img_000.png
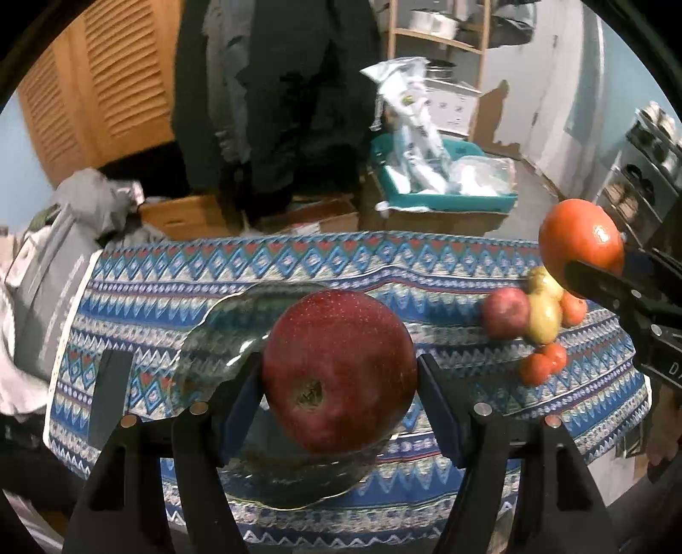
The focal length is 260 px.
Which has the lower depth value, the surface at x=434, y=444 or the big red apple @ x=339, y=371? big red apple @ x=339, y=371
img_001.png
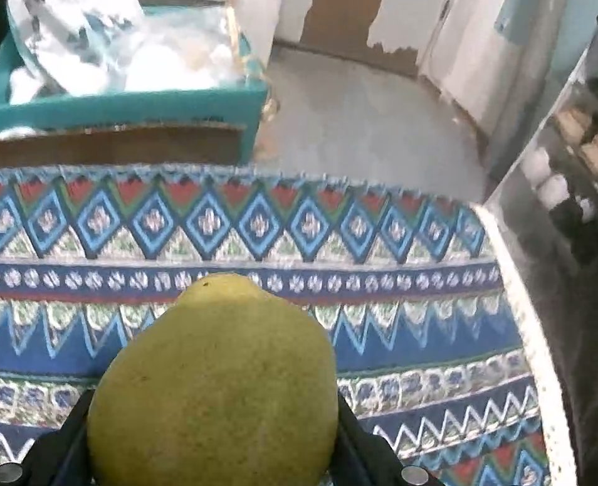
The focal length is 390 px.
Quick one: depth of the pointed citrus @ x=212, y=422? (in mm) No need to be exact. 74
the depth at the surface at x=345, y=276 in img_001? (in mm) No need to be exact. 268
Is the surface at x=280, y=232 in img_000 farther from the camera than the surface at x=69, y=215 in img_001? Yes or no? yes
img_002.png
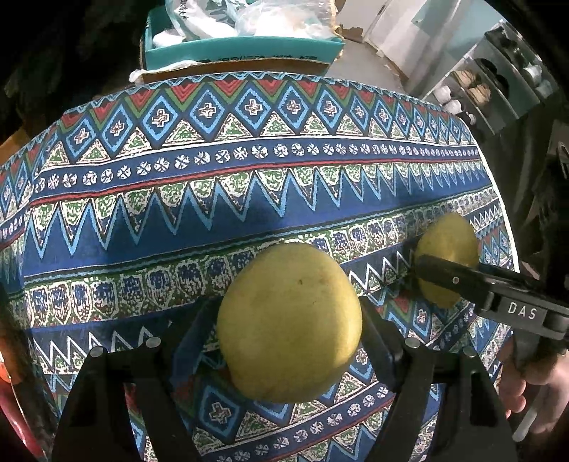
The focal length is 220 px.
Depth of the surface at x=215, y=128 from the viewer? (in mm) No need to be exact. 140
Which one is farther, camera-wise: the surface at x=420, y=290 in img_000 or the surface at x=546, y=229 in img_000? surface at x=420, y=290 in img_000
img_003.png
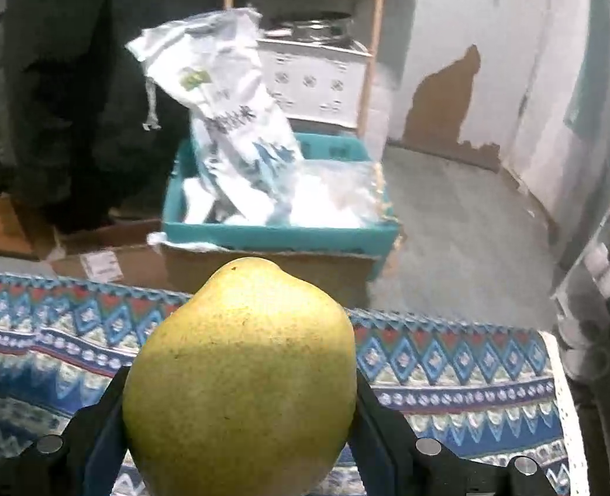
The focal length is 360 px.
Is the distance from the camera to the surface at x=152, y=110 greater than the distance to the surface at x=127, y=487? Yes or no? yes
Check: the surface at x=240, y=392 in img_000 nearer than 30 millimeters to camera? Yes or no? no
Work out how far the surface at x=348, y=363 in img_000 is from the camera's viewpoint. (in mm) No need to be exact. 86
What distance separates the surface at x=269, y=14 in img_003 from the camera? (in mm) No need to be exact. 762
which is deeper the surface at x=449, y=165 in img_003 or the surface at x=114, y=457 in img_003 surface at x=449, y=165 in img_003
